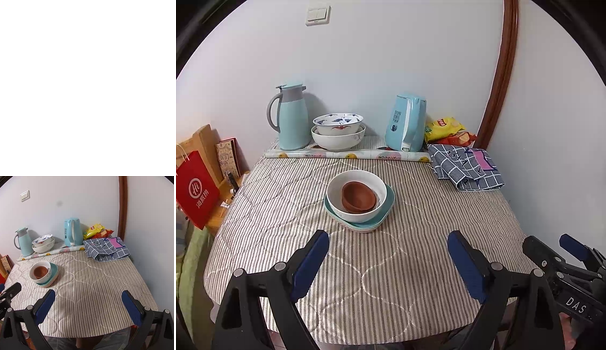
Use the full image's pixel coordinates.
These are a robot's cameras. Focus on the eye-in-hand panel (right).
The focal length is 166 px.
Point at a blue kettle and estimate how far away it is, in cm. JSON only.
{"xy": [407, 126], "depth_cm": 51.3}
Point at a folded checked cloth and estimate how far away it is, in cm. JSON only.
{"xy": [466, 167], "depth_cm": 52.3}
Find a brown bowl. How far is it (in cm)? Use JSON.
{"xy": [358, 197], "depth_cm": 33.8}
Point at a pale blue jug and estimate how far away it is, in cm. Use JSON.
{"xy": [292, 118], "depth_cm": 45.9}
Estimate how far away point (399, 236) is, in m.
0.345
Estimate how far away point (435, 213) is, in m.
0.408
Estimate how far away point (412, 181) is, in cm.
48.8
